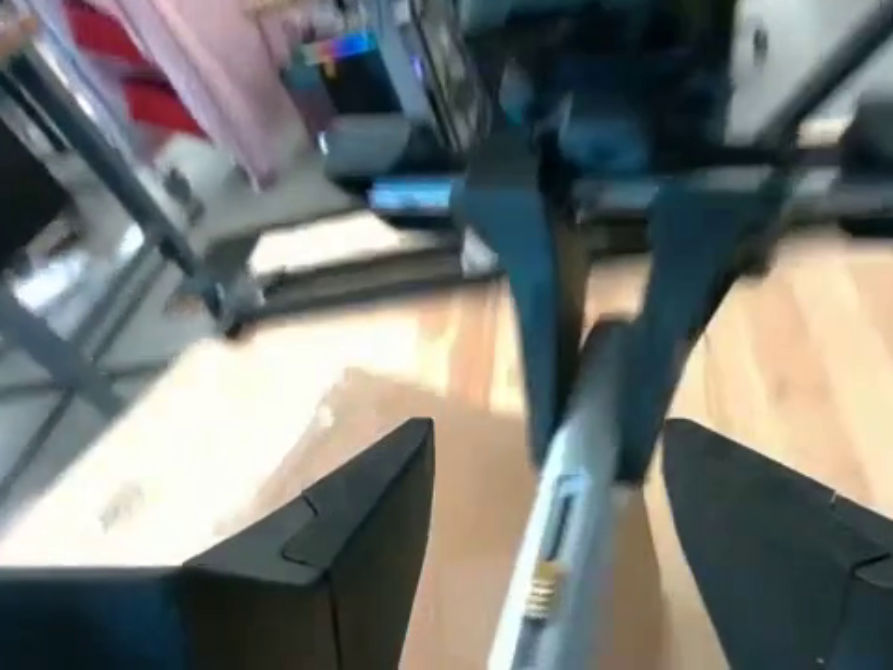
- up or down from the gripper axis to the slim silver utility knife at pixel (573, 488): down
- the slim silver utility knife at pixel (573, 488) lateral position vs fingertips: right by 0.8 centimeters
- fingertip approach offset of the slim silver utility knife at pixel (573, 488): 2.6 centimeters
